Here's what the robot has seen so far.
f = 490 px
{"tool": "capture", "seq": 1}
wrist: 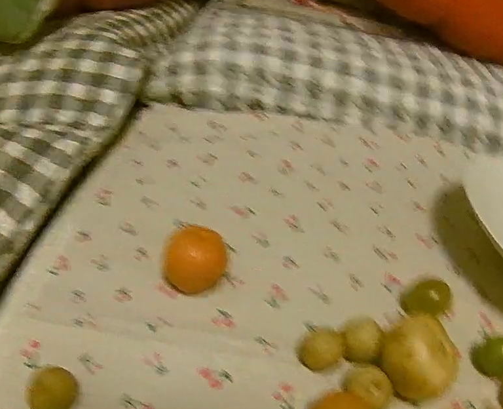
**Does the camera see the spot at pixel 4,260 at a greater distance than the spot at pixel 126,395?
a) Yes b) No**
a

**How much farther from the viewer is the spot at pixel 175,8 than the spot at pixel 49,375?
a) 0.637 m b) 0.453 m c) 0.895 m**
b

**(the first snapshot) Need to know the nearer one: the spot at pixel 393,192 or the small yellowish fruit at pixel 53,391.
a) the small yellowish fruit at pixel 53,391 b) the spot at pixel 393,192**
a

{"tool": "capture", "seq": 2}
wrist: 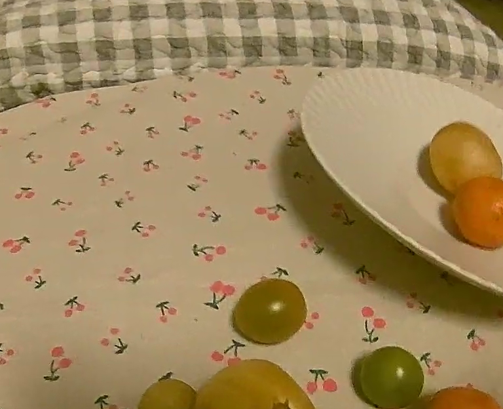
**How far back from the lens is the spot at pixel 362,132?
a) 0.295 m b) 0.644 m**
a

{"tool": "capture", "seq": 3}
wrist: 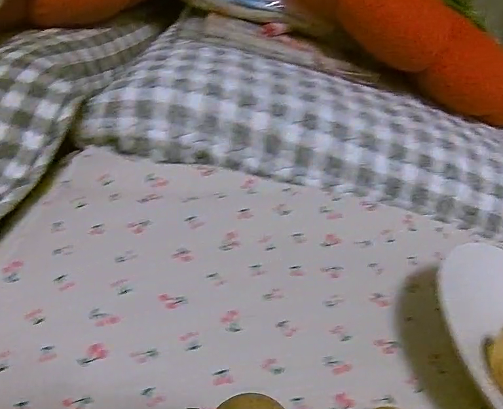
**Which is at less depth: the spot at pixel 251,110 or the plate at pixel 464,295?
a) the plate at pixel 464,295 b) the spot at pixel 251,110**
a

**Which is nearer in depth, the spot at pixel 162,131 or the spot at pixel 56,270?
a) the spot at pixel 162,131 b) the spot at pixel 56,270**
b

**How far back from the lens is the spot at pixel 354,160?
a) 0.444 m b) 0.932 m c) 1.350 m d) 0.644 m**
a

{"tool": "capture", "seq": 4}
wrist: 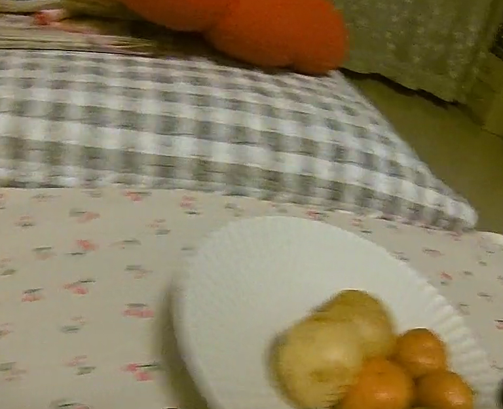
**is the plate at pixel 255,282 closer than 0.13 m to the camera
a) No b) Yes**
a

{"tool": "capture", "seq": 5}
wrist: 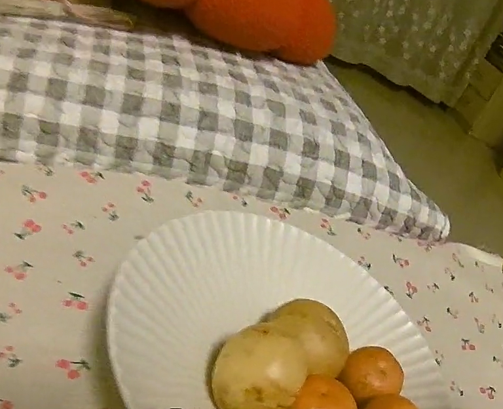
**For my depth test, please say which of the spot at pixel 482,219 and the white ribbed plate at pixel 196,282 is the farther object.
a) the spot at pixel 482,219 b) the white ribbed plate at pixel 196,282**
a

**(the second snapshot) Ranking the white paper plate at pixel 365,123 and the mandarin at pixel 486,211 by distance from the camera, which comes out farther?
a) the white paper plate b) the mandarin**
a

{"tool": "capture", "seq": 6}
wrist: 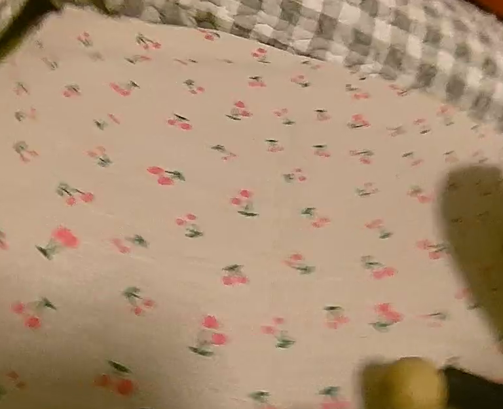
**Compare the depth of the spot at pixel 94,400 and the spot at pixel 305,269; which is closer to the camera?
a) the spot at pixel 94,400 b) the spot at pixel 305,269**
a

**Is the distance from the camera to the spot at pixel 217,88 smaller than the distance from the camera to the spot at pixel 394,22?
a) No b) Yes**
b

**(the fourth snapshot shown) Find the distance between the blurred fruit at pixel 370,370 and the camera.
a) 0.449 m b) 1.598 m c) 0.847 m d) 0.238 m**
d

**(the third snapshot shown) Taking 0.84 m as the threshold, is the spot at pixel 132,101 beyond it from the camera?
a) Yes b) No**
b

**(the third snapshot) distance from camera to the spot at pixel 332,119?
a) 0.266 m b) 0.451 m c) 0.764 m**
b

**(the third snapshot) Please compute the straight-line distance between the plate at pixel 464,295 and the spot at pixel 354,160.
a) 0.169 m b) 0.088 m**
a

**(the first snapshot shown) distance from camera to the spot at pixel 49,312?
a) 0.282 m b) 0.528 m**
a

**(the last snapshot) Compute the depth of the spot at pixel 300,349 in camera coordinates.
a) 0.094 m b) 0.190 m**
b

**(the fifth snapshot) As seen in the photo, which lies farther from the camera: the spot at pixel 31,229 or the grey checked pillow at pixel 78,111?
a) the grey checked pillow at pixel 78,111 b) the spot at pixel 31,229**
a

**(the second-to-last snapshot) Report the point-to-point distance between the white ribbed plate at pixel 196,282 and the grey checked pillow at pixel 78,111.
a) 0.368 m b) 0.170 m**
b

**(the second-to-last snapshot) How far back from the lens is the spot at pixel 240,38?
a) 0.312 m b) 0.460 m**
b

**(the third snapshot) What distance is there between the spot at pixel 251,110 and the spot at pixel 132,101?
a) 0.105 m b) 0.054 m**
a

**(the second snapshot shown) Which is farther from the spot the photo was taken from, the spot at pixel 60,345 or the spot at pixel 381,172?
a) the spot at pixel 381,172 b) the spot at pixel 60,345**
a

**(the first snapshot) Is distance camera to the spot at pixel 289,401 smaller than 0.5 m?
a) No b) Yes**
b

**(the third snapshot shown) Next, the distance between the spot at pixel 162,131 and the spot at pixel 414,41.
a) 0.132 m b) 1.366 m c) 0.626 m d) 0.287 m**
d

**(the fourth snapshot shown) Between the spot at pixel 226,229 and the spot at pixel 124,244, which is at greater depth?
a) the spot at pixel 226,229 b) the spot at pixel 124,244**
b

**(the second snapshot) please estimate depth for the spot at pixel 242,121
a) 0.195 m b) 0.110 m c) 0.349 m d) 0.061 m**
c

